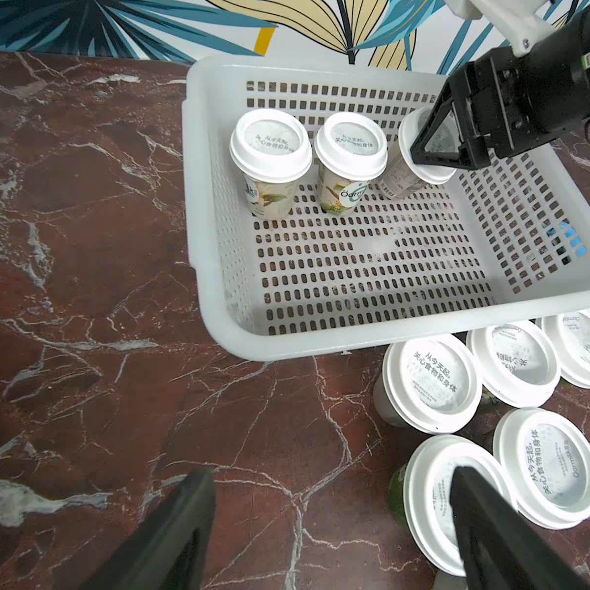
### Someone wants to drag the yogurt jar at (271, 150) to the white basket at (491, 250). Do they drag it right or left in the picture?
right

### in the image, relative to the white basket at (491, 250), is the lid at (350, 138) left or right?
left

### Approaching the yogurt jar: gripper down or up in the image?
up

